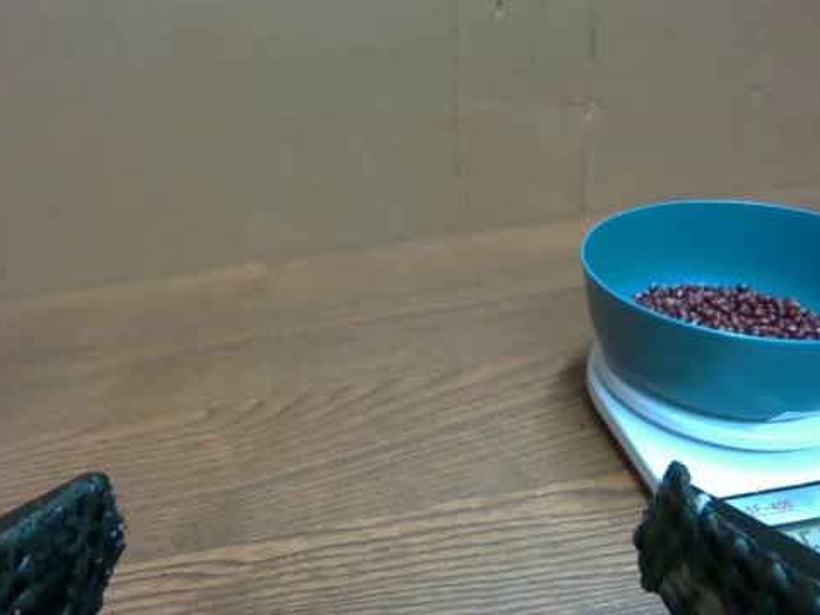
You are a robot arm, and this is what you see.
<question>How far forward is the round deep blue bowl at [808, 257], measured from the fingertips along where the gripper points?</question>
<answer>250 millimetres.</answer>
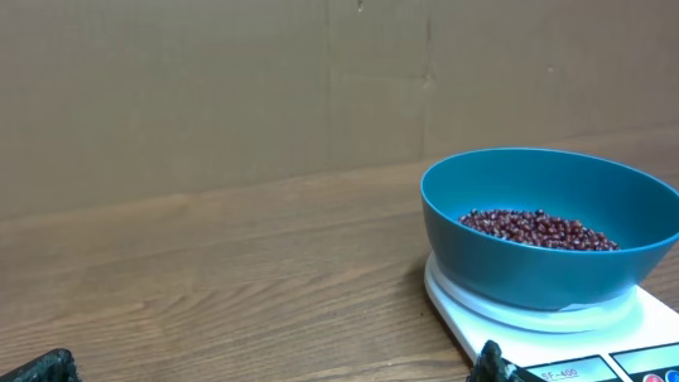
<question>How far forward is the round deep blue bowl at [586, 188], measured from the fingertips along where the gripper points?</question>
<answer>252 millimetres.</answer>
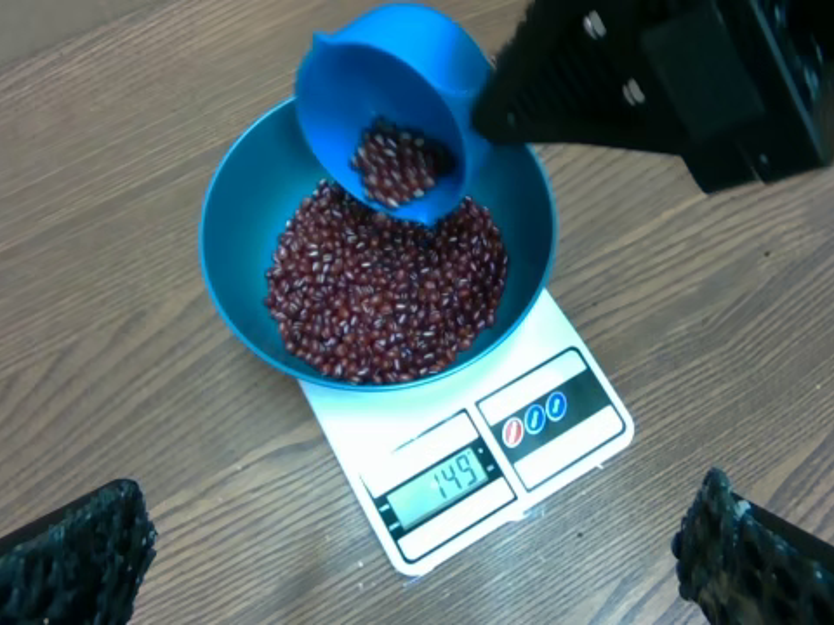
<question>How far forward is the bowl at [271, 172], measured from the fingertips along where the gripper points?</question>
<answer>236 millimetres.</answer>
